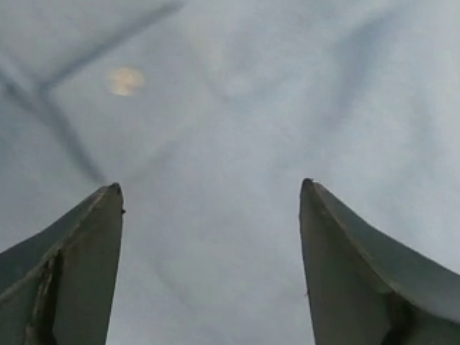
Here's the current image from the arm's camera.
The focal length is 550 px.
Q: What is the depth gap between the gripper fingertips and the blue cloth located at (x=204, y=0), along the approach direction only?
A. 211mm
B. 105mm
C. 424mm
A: B.
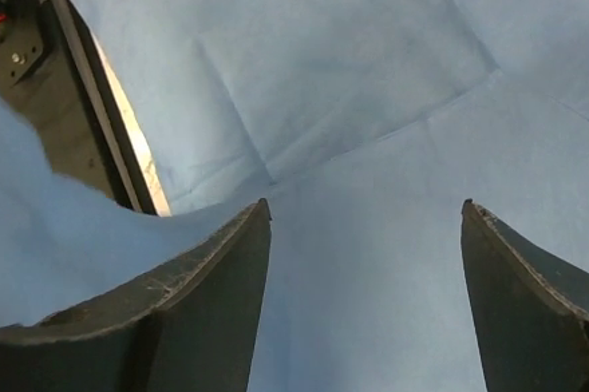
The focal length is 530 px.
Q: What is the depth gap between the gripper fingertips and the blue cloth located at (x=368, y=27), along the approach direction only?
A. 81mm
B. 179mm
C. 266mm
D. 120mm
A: B.
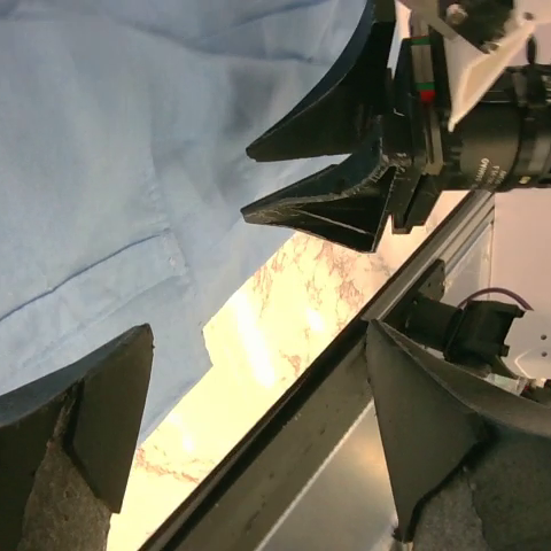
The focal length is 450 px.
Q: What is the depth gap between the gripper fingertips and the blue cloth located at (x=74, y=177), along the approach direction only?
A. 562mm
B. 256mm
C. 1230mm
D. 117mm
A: D.
